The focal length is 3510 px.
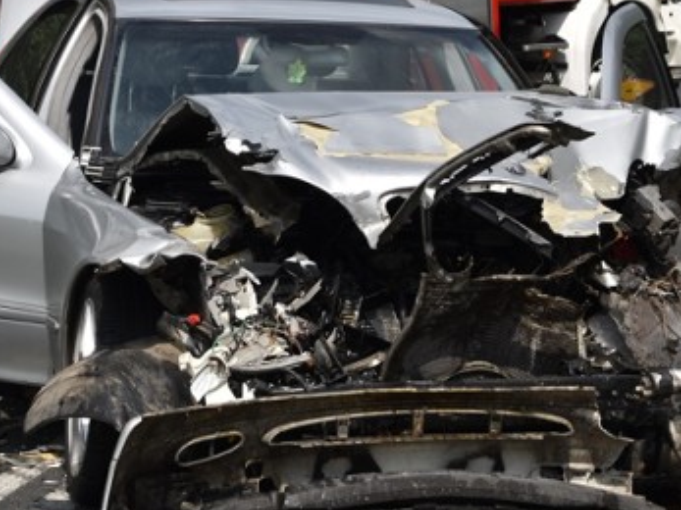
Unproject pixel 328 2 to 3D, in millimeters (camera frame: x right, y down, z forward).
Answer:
(-45, -968, 13481)

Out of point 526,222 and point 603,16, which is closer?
point 526,222

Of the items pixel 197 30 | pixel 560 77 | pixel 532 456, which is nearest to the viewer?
pixel 532 456

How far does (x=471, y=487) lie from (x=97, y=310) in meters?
1.83

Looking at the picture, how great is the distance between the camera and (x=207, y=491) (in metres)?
9.43

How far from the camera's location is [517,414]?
31.1ft

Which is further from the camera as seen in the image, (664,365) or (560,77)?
(560,77)

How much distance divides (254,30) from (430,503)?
3.78m

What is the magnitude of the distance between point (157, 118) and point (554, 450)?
264 cm

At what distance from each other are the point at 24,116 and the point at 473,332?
280 cm

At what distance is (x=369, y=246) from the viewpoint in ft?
32.6

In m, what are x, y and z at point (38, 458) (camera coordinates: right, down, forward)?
(-1.06, 0.71, 12.30)

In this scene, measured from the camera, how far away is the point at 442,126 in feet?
35.5

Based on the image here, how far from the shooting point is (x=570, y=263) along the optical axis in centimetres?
1006

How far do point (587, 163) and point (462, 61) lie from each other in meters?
2.60

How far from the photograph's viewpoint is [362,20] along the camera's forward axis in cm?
1309

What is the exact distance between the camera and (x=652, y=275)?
10562 millimetres

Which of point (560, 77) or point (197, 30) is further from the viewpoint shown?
point (560, 77)

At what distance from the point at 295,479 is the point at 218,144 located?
58.1 inches

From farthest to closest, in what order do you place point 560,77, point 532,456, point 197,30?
point 560,77 → point 197,30 → point 532,456

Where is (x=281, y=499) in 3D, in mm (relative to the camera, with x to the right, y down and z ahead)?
(-156, 648, 9329)

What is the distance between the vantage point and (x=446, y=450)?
9508mm

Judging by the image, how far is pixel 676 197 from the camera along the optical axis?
35.6 feet
